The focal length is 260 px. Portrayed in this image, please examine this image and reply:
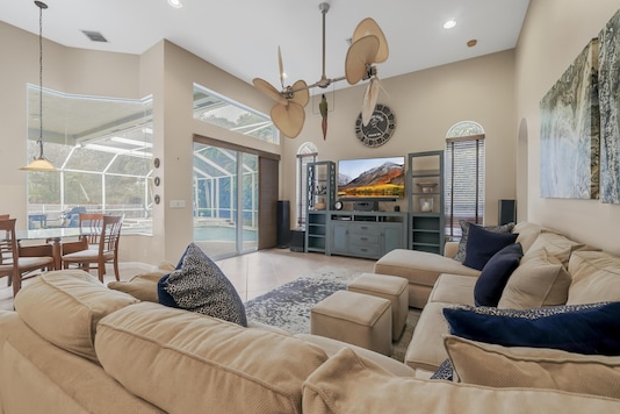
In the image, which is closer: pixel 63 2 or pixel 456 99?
pixel 63 2

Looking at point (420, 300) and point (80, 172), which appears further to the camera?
point (80, 172)

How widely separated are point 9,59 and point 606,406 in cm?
610

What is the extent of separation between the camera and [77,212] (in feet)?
14.5

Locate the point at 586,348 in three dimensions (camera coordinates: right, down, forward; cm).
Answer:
(68, 35, 63)

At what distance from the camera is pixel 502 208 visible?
389 centimetres

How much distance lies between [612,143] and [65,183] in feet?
20.6

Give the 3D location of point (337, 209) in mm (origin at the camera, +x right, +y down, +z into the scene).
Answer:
(573, 46, 5331)

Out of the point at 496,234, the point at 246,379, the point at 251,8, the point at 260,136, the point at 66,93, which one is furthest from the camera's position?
the point at 260,136

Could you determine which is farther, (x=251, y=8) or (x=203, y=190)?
(x=203, y=190)

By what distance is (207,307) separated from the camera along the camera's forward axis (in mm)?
1078

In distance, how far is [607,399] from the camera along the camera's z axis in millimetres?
395

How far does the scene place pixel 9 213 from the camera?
12.5 ft

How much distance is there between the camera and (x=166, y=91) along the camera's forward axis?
3952 mm

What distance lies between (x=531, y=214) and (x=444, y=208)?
1341mm

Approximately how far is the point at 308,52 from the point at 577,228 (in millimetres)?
3973

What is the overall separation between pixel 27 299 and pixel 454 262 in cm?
315

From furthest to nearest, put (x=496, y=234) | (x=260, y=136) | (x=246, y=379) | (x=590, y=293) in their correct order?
(x=260, y=136) → (x=496, y=234) → (x=590, y=293) → (x=246, y=379)

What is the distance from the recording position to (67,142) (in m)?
4.40

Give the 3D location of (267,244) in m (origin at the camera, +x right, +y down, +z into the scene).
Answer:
(-0.94, 0.84, 6.01)

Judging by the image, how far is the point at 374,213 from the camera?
15.9 feet

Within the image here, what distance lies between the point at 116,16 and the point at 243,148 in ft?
8.33

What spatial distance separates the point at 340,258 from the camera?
16.7 feet
